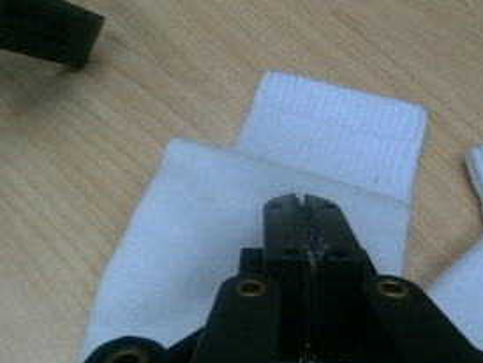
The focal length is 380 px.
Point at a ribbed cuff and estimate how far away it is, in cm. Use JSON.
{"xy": [325, 127], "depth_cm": 16.4}
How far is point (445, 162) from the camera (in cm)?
15.8
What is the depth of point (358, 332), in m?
0.075
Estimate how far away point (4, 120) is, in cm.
15.7
